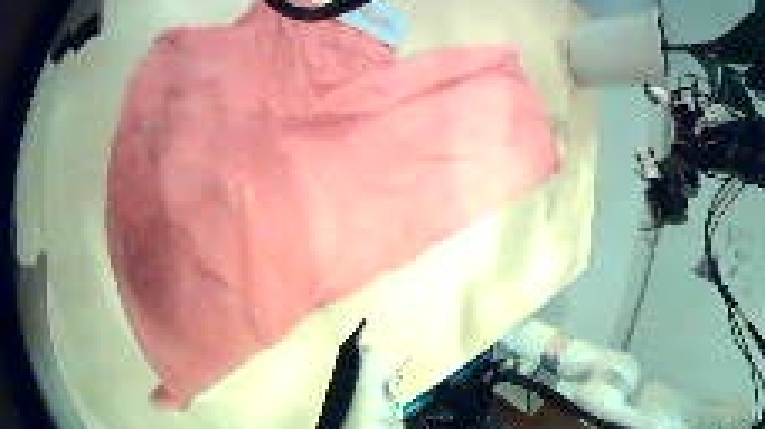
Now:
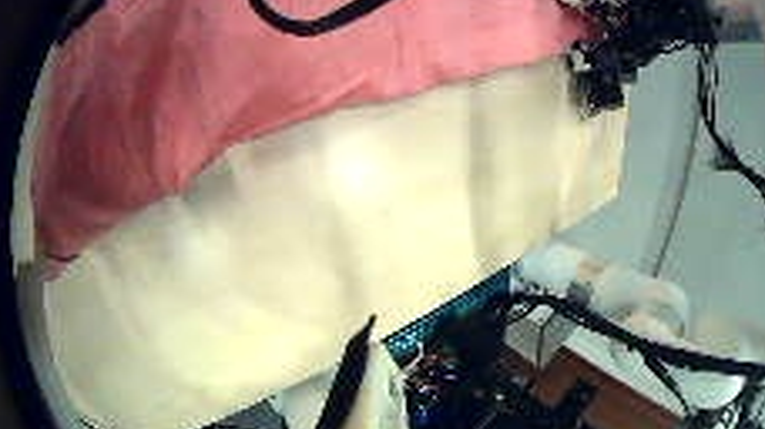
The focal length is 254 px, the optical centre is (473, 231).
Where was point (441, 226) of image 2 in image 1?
[439, 329]
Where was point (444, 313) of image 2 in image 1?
[440, 385]
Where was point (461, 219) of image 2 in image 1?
[453, 322]
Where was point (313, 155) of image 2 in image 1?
[354, 302]
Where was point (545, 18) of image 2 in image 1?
[518, 158]
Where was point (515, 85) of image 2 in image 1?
[493, 218]
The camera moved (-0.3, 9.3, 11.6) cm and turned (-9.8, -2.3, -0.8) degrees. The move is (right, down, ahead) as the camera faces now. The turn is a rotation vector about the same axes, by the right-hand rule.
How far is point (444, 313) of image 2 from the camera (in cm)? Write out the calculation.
In image 1: (440, 385)
Lens distortion: too large to triangulate
Depth ≈ 42.2 cm
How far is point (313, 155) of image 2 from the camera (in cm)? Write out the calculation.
In image 1: (354, 302)
Lens distortion: too large to triangulate
Depth ≈ 17.6 cm
